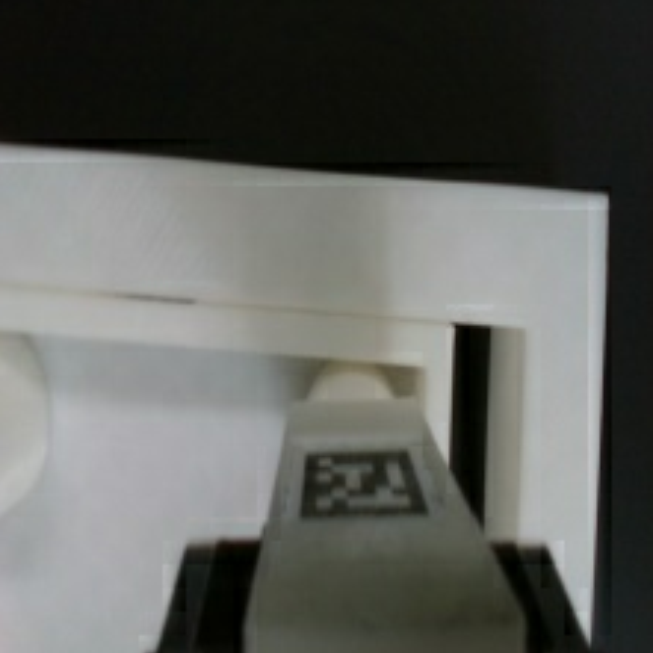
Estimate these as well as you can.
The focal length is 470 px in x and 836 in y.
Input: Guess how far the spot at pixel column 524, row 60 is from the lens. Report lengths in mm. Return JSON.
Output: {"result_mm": 140}
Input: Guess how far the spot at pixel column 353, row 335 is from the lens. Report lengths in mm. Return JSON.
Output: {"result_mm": 122}
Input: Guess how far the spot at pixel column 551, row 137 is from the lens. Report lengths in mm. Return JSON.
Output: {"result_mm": 141}
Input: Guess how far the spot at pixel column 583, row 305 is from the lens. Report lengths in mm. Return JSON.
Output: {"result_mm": 118}
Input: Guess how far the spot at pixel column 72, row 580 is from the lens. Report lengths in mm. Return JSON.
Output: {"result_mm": 155}
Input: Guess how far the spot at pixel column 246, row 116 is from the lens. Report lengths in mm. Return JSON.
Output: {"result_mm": 144}
